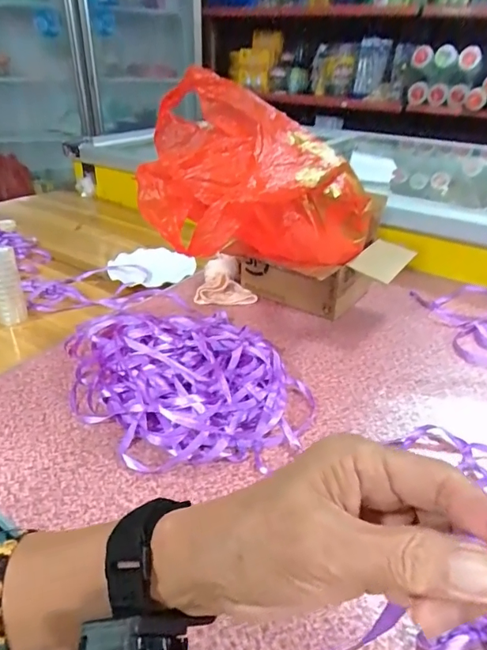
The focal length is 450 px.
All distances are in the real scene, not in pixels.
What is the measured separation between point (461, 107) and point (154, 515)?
1.97 metres

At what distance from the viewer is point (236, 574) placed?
183mm

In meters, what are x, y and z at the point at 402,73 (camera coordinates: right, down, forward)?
(0.628, -0.993, 1.789)

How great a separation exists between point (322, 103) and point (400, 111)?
1.162 feet

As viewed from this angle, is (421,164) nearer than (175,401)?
No

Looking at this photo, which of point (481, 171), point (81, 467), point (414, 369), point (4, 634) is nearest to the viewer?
point (4, 634)

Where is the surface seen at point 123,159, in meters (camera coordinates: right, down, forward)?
(-0.351, -0.485, 1.328)

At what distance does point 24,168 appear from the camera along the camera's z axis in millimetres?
2247

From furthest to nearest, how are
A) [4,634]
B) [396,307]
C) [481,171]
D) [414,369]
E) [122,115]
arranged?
[122,115] → [481,171] → [396,307] → [414,369] → [4,634]

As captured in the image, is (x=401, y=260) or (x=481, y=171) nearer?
(x=401, y=260)

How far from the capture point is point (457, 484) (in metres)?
0.17

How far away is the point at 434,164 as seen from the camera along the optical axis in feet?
5.93

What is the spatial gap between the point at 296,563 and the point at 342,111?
2059 millimetres

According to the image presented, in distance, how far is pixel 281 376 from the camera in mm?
599

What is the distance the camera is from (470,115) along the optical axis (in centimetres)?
172.5

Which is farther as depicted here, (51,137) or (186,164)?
(51,137)

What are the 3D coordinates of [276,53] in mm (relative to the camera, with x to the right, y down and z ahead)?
(136, -1127, 1881)

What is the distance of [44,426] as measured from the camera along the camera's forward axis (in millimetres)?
551

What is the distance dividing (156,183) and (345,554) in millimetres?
545

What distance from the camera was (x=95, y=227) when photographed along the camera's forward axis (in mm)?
1260

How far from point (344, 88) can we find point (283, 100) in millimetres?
294

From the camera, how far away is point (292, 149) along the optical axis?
58.5 centimetres

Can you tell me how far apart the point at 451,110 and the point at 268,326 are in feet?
4.94
